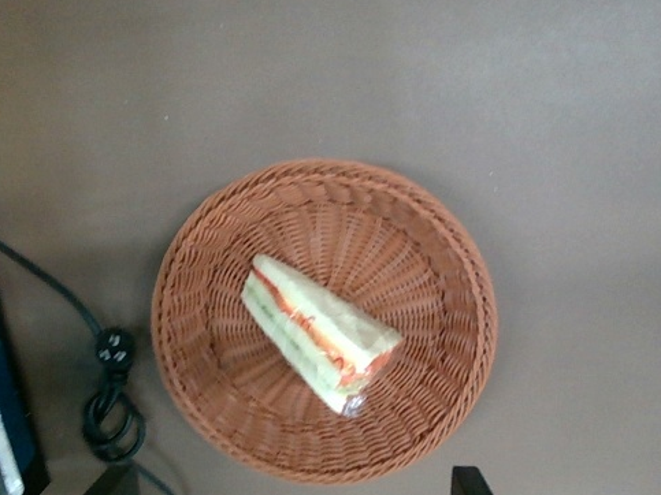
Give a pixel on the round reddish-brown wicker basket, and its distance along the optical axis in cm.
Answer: 445,256, 46 cm
